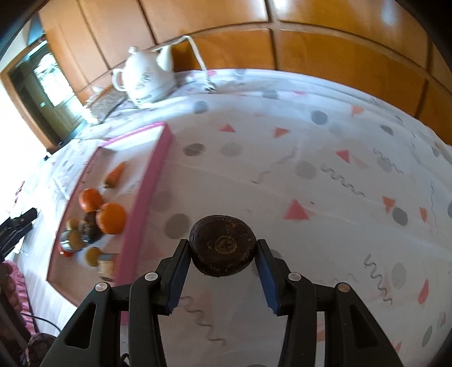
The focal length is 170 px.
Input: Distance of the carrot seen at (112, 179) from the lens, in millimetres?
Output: I'd say 237 millimetres.
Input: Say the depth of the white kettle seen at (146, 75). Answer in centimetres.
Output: About 34.5 centimetres from the camera.
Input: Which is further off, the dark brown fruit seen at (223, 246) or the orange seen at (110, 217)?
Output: I think the orange.
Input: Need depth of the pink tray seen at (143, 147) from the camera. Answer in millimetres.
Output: I'd estimate 287 millimetres.
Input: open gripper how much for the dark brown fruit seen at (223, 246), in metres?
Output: About 0.043 metres, judging by the image.
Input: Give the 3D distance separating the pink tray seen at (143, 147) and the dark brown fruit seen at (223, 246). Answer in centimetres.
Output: Roughly 26.1 centimetres.
